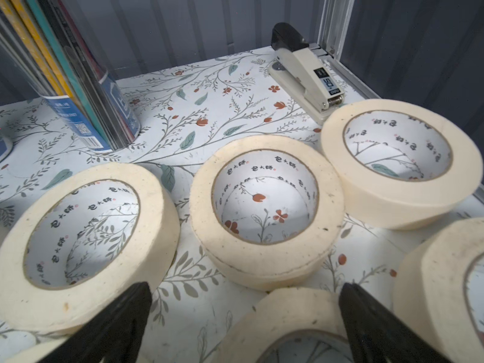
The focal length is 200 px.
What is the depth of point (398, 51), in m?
0.270
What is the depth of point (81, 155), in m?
0.256
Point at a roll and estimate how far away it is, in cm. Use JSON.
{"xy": [406, 160], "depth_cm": 20.7}
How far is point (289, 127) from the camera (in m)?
0.255
